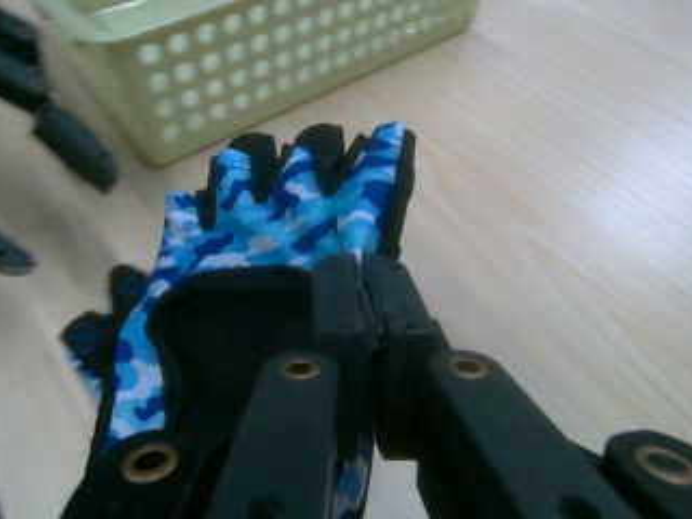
Give me the range from the camera to the surface at (630,381). Measure in cm. A rough figure will do.
21 cm, roughly.
depth from camera for the surface at (509,148)
Measure in cm. A rough figure will do.
29 cm from the camera.
Straight-line distance, the surface at (617,158) to the surface at (509,148) in cm? A rough figure will do.
My estimate is 6 cm.
Is the surface at (617,158) at less than 61 cm from the camera?
Yes.
Give the depth of the surface at (31,189) relative to the camera. Measure in cm. A rough figure will do.
25 cm or so.
Farther one, the surface at (14,414) or the surface at (641,247)?
The surface at (641,247) is more distant.
Roughly how far is the surface at (641,247) from the surface at (14,414) in the actual scene in cm? A rough figure will do.
~30 cm
